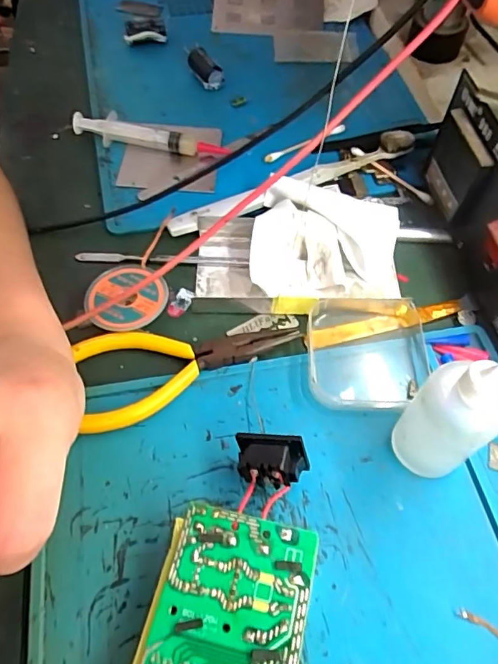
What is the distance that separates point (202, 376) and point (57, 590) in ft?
0.380

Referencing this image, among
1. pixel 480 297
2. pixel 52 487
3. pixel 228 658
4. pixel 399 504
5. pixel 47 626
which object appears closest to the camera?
pixel 52 487

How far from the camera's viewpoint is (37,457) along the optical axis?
0.143m

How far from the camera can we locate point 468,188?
0.893ft

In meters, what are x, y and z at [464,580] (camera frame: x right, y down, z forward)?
(0.096, 0.111, 0.214)

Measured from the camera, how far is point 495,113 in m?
0.251

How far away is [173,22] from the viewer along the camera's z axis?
0.447 m

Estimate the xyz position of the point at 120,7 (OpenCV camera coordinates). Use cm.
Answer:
(-11.7, -29.7, 45.5)

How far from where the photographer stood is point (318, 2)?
446 millimetres

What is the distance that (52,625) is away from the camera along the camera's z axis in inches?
8.07

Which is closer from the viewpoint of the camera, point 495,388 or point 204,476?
point 495,388

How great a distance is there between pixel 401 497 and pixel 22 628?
0.570 feet

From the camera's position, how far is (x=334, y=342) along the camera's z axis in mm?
278

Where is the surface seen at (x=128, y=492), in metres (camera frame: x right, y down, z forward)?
(-0.057, 0.076, 0.233)

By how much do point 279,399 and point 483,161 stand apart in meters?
0.166

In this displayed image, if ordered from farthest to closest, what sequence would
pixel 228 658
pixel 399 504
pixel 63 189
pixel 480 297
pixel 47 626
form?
pixel 63 189
pixel 480 297
pixel 399 504
pixel 47 626
pixel 228 658

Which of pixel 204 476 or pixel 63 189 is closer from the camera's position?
pixel 204 476

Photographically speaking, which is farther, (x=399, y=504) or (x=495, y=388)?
(x=399, y=504)

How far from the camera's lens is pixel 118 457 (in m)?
0.242

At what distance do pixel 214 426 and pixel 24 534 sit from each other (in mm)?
123

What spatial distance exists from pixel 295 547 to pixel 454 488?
0.088 meters

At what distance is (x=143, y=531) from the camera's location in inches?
8.86

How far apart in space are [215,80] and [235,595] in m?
0.361
